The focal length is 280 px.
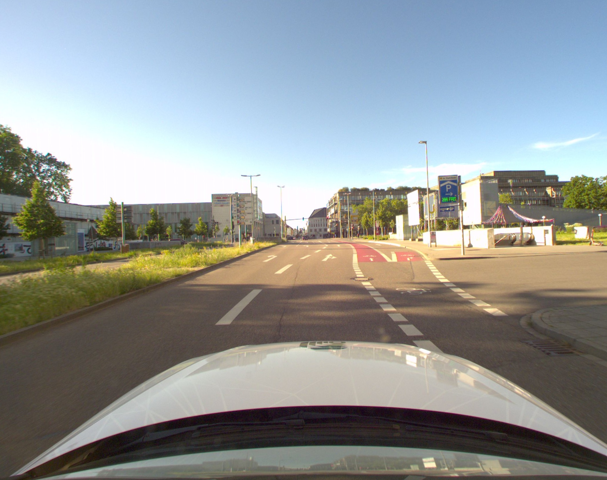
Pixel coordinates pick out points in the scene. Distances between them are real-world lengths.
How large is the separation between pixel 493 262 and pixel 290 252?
1398 cm

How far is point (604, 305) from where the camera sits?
15.7ft

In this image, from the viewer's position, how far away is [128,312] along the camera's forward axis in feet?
19.2

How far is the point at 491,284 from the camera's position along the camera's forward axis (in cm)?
748

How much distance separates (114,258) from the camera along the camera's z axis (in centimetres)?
2583

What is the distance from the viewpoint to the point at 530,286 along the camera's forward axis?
23.1 ft

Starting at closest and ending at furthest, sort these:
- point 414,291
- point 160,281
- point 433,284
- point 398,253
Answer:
1. point 414,291
2. point 433,284
3. point 160,281
4. point 398,253

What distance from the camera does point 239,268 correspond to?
41.6 feet

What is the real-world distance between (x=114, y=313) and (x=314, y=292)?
4.32m

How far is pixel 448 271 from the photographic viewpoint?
9981 mm

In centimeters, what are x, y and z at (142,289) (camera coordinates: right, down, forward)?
(-420, 128, 769)

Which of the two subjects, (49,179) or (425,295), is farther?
(49,179)

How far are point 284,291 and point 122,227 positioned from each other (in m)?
27.8

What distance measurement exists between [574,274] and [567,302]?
4.02 metres

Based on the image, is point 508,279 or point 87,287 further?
point 508,279

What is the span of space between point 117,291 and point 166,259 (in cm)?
648

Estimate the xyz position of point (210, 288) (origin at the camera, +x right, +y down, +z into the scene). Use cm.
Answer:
(-261, 135, 816)

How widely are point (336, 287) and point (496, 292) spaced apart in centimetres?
398

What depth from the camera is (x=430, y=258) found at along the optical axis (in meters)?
13.9

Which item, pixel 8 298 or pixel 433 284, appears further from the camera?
pixel 433 284

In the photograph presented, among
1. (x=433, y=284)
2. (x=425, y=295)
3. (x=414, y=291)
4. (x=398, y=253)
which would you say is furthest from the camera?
(x=398, y=253)

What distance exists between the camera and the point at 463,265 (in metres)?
11.3

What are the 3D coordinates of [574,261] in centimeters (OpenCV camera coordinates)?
(1093, 85, 1074)
